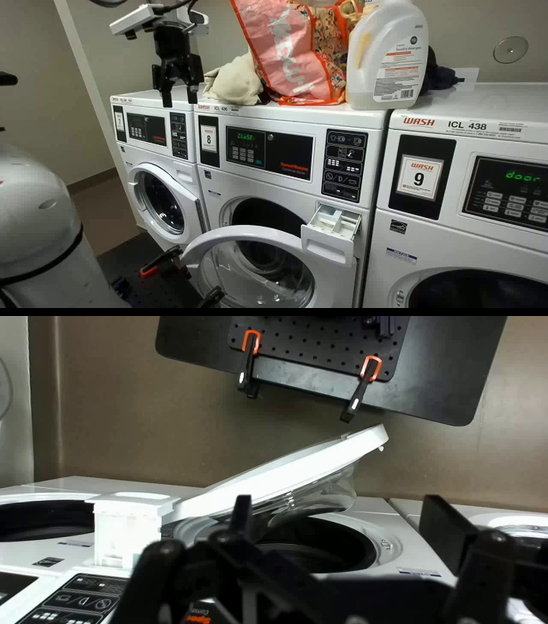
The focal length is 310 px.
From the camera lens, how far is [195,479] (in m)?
1.44

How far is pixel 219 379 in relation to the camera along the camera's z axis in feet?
4.47

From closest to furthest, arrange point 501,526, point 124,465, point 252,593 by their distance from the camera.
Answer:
point 252,593 → point 501,526 → point 124,465

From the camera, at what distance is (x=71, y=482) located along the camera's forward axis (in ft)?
4.39

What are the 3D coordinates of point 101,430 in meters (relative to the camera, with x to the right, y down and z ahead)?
(-0.820, -0.188, 1.472)

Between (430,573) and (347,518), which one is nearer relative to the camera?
(430,573)

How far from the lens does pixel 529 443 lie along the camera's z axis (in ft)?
4.22

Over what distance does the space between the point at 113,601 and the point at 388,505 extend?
3.089 ft

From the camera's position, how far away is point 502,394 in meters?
1.28

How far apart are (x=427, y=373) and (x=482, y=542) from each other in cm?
53.0

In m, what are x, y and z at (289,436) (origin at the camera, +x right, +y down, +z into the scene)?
(0.058, -0.146, 1.359)

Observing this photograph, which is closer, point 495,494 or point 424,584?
point 424,584

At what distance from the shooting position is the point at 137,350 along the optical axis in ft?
4.58

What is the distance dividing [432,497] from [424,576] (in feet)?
1.66

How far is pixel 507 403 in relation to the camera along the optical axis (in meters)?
1.28

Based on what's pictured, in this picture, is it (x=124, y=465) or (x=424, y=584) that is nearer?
(x=424, y=584)

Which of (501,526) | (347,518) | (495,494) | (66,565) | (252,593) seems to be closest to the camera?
(252,593)

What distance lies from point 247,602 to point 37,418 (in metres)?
1.72

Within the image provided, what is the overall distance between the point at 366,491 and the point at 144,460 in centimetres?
101.7

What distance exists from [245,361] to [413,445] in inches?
38.45

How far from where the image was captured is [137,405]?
4.695 ft

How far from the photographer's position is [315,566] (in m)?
0.87

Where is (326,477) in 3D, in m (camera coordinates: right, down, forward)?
(0.103, 0.013, 0.650)
